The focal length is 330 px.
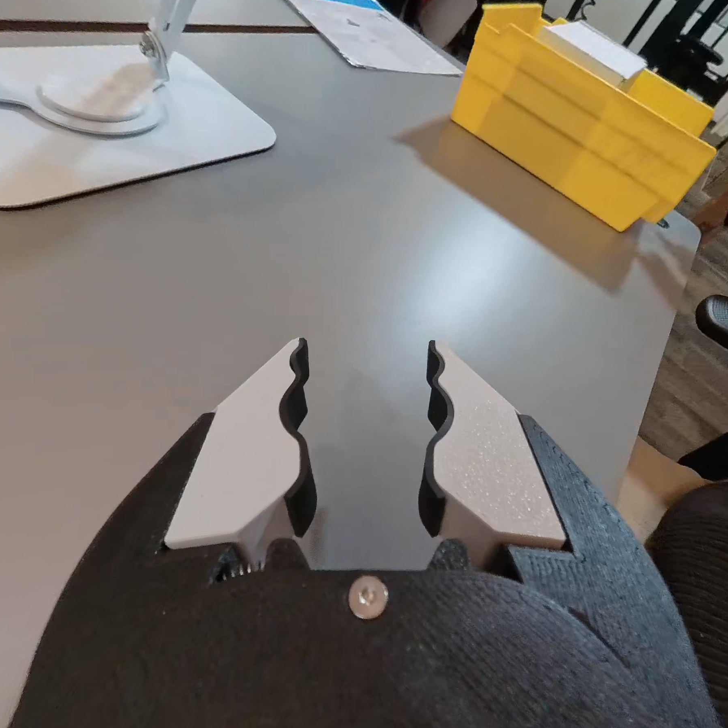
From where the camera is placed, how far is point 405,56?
0.518 metres

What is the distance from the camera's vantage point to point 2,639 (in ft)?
0.364

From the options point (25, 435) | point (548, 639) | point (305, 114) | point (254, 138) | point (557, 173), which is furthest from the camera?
point (557, 173)

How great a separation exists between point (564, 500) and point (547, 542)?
1.2 cm

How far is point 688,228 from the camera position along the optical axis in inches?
18.75

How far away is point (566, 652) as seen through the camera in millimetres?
43

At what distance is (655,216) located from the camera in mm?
363

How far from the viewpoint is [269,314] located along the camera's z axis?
0.208 metres

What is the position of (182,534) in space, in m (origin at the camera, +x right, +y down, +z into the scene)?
(-0.034, 0.032, 0.062)

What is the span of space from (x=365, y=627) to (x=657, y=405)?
181.8 cm

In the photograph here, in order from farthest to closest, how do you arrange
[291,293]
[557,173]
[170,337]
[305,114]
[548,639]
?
[557,173], [305,114], [291,293], [170,337], [548,639]

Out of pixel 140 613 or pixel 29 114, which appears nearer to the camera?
pixel 140 613

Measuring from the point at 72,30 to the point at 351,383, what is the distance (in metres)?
0.420

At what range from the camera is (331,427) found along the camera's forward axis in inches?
7.07

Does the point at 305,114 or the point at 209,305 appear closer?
the point at 209,305

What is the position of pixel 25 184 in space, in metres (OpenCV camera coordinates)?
(-0.204, -0.108, 0.206)

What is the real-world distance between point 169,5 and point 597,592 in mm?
404

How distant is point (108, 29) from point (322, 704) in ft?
1.703

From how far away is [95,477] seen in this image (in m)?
0.141

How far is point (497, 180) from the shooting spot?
390mm

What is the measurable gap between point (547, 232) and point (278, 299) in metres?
0.310

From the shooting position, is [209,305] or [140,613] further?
[209,305]

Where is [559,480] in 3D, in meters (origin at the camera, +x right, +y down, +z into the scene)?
(0.044, 0.026, 0.071)
